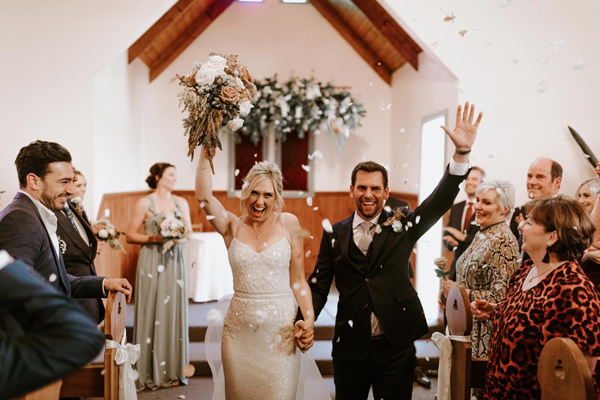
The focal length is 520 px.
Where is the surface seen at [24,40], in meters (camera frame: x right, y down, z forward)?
(-2.49, -1.45, 4.69)

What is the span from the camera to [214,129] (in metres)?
2.33

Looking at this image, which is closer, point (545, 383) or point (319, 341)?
point (545, 383)

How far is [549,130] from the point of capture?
188 inches

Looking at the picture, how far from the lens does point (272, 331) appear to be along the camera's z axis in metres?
2.45

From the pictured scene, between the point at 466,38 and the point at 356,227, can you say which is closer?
the point at 356,227

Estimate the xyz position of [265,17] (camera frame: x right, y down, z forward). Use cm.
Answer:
(-55, -291, 825)

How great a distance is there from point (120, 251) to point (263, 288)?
4427mm

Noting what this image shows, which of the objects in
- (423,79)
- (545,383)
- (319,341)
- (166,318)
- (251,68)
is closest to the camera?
(545,383)

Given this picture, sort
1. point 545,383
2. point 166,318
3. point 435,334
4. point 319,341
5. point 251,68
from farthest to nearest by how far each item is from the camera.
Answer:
point 251,68, point 319,341, point 166,318, point 435,334, point 545,383

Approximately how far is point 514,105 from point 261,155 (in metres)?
4.44

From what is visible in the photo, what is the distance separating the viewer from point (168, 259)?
446cm

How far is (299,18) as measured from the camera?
8.27 m

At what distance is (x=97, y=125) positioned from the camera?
5012 millimetres

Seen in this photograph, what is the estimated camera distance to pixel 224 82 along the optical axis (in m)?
2.31

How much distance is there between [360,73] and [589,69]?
13.4 ft

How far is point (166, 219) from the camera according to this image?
4363 millimetres

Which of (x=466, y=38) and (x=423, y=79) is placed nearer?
(x=466, y=38)

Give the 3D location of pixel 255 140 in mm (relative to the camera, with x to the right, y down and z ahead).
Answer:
(-662, -894, 7754)

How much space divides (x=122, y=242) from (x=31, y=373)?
19.4ft

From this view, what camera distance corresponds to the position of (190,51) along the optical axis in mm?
8180

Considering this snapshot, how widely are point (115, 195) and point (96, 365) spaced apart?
4.16m

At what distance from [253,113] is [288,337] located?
5.50 metres
